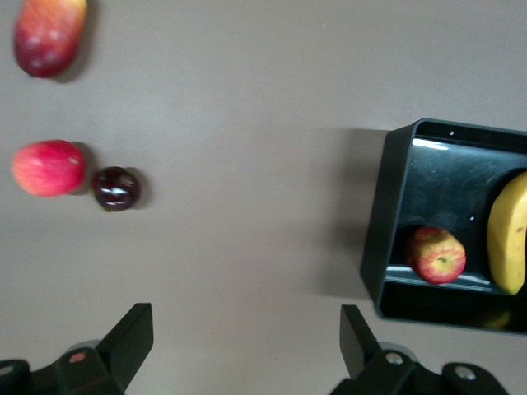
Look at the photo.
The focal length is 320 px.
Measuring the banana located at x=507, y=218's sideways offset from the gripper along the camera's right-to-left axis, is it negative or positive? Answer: negative
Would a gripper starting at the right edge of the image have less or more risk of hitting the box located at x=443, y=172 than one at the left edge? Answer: more
